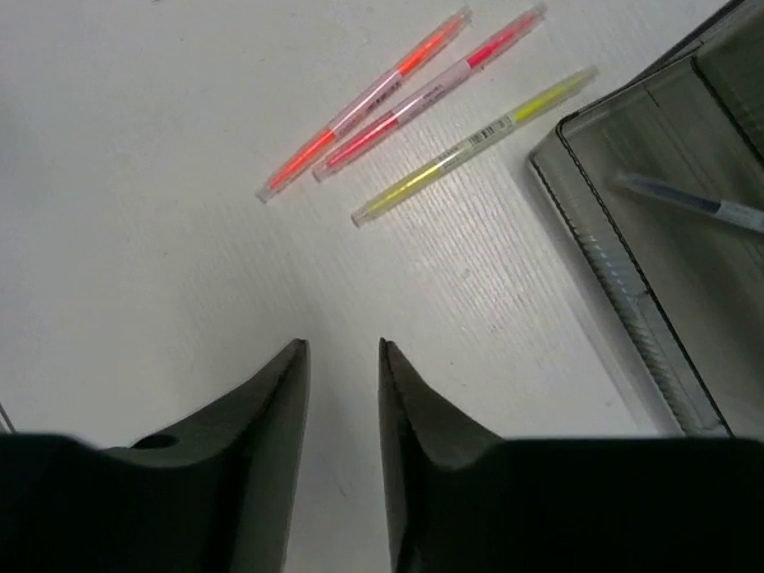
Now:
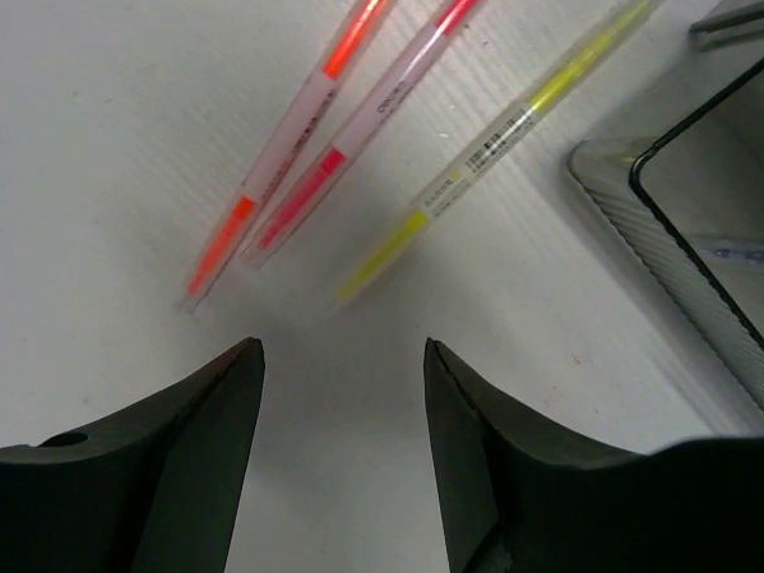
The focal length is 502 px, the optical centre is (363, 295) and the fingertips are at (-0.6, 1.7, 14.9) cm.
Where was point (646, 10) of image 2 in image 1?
[584, 82]
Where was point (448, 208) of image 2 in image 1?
[453, 169]
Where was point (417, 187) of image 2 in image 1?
[436, 152]
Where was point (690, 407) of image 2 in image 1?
[595, 354]
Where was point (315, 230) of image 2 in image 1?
[365, 164]
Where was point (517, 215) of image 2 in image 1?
[494, 184]
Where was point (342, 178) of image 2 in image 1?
[392, 134]
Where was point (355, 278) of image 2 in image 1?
[382, 202]
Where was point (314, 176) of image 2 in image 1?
[375, 128]
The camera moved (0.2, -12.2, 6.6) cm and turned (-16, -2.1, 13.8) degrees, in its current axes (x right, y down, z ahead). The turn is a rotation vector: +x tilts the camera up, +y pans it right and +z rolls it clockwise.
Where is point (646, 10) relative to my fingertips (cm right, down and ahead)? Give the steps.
Same point in image 1: (584, 82)
Lens distortion: small
Corrected for the turn = (584, 82) rotated by (16, 2.1, -13.8) degrees = (565, -181)
Disparity in y = -181 - 10 = -191 px
Pixels from centre = -181 - 295 = -476 px
Depth = (focal length * move down - pixels from centre * move ahead) / disparity = (502 * (-12.2) - (-476) * 6.6) / (-191) = (-6124.4 - (-3141.6)) / (-191) = -2982.8 / (-191) = 15.6 cm
Right of the camera ~ 8.9 cm
Down from the camera ~ -9.0 cm
From the fingertips = (right, down, depth) - fingertips = (8.9, -9.0, 15.6) - (-0.6, 1.7, 14.9) = (9.5, -10.7, 0.7) cm
Between the fingers? no
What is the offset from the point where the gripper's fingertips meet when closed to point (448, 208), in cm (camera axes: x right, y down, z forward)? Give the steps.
Same point in image 1: (453, 169)
Lens distortion: small
Corrected for the turn = (453, 169) rotated by (16, 2.1, -13.8) degrees = (429, -20)
Disparity in y = -20 - 208 = -228 px
Pixels from centre = -20 - 295 = -315 px
Depth = (focal length * move down - pixels from centre * move ahead) / disparity = (502 * (-12.2) - (-315) * 6.6) / (-228) = (-6124.4 - (-2079)) / (-228) = -4045.4 / (-228) = 17.7 cm
Right of the camera = (x - centre x) * depth / focal length = (448 - 363) * 17.7 / 502 = 3.0 cm
Down from the camera = (y - centre y) * depth / focal length = (208 - 295) * 17.7 / 502 = -3.1 cm
From the fingertips = (right, down, depth) - fingertips = (3.0, -3.1, 17.7) - (-0.6, 1.7, 14.9) = (3.6, -4.8, 2.8) cm
Between the fingers? no
